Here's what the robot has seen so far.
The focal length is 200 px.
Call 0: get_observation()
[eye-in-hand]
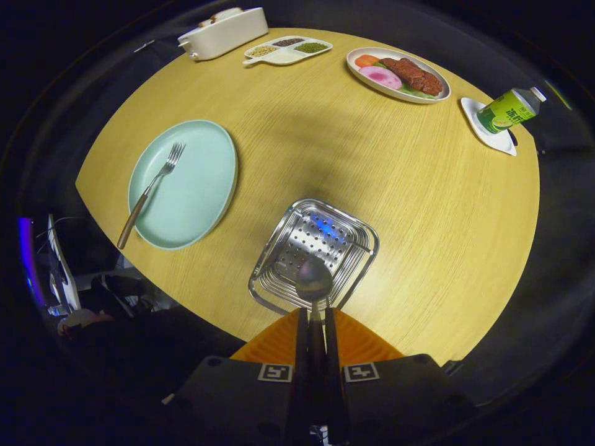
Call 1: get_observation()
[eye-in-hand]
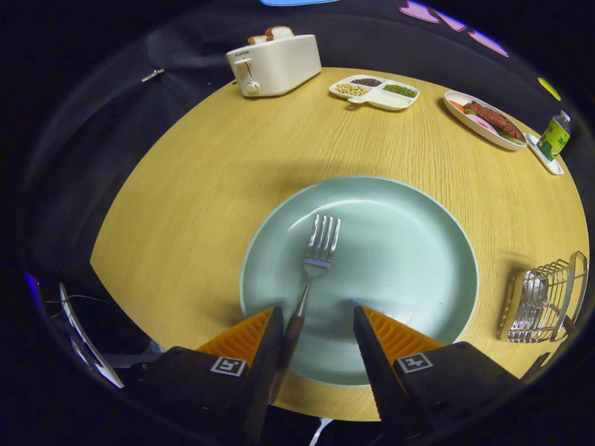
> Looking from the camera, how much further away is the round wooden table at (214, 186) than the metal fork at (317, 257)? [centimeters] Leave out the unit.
8.2
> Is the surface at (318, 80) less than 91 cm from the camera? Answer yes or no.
yes
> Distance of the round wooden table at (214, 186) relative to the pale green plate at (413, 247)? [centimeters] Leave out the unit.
25.4
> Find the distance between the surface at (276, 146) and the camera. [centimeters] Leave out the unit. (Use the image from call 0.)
26.3
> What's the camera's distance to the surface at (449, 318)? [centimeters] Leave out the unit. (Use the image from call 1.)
12.2
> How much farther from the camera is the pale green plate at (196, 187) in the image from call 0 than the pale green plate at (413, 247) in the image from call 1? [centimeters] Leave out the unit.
10.1
